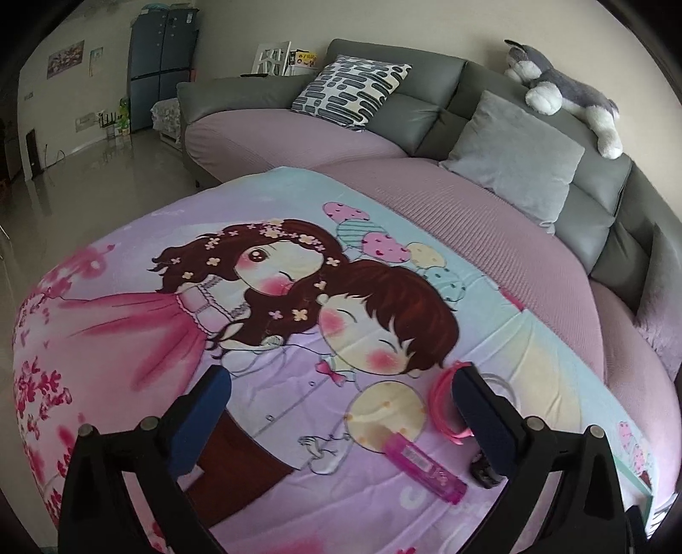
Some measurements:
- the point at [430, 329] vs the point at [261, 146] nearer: the point at [430, 329]
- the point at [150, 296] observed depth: 8 in
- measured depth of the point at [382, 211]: 16 in
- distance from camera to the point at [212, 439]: 6 in
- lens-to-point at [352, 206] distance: 15 in
